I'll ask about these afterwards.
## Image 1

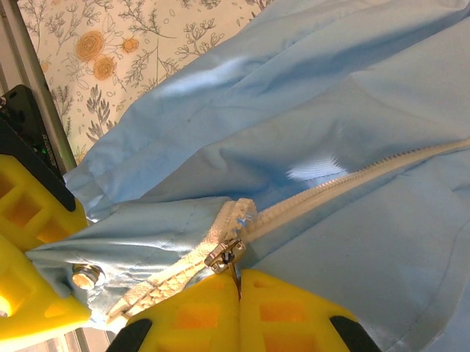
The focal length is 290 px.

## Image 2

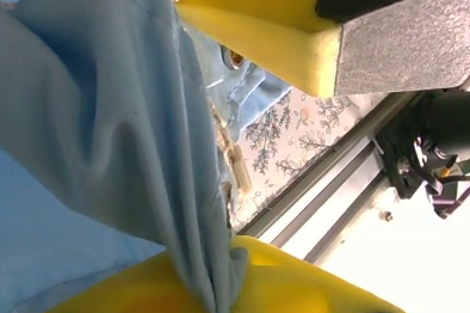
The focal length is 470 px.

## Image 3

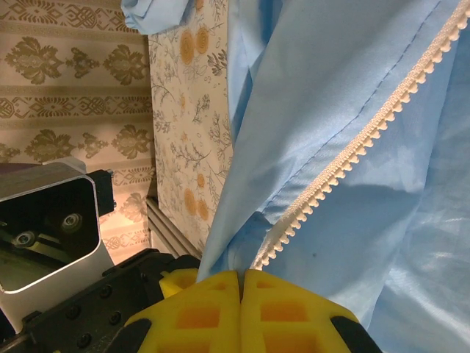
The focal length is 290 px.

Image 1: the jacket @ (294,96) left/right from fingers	right by 4.7 cm
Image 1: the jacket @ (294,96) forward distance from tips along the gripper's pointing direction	17.1 cm
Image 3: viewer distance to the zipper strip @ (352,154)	10.4 cm
